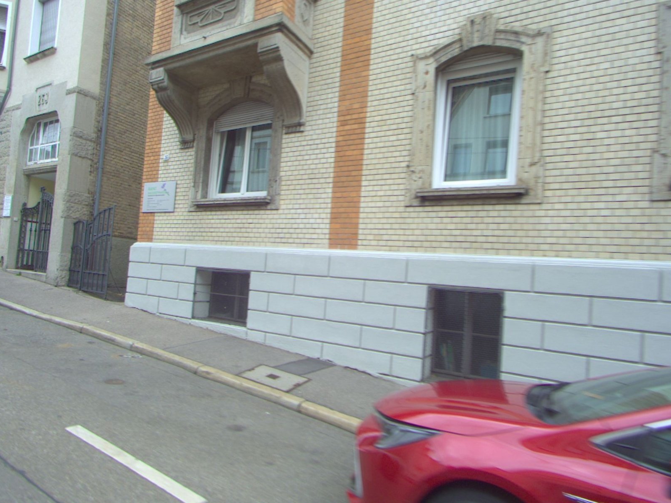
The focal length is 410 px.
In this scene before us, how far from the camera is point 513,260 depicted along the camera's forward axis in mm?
5031

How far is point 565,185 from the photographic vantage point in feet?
16.0

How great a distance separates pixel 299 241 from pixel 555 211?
11.7 feet

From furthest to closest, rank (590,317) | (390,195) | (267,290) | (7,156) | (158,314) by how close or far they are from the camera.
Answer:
1. (7,156)
2. (158,314)
3. (267,290)
4. (390,195)
5. (590,317)

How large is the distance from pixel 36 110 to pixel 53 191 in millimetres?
2380

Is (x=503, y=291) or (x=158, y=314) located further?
(x=158, y=314)

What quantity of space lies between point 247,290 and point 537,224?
16.7 feet

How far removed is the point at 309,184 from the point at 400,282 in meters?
2.15

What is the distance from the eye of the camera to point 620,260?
180 inches

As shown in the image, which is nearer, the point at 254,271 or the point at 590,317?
the point at 590,317

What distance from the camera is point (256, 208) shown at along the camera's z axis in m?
7.10

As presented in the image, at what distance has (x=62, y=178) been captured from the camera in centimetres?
1030

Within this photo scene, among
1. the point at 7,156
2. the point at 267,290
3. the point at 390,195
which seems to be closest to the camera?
the point at 390,195

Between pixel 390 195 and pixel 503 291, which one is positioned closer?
pixel 503 291

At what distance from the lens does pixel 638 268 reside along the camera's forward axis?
14.6 feet

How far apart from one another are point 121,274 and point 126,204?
6.37 ft

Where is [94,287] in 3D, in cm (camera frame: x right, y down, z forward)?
(-586, 85, 983)

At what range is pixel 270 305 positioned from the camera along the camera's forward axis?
21.9ft

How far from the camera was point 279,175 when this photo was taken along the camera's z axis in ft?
22.7

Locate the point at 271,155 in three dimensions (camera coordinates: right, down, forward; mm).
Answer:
(-1097, -1581, 7082)

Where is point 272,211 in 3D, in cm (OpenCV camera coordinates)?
(-106, -65, 693)

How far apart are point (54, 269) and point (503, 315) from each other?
1045cm

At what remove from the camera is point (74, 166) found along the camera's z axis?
33.8 ft
